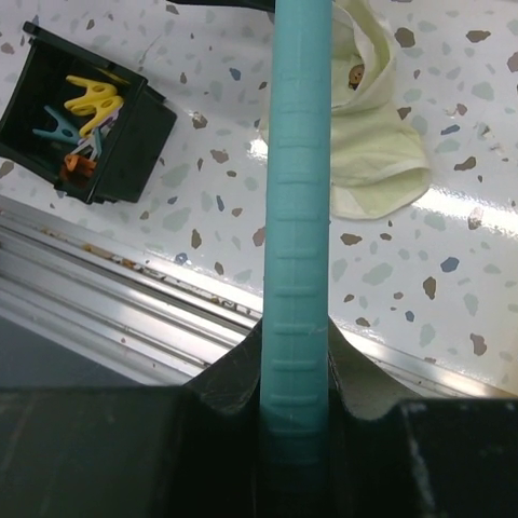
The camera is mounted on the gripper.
In the real world, how wide is the black bin near (135, 140)?
A. 6 in
B. 10 in
C. 4 in
D. 3 in
A
Can you see whether the teal clip near (66, 132) or the black bin near (135, 140) is farther from the camera?
A. the teal clip
B. the black bin
A
Checking: how far is the black bin near (135, 140) from the teal clip near (66, 132)?
A. 5 in
B. 8 in
C. 14 in
A
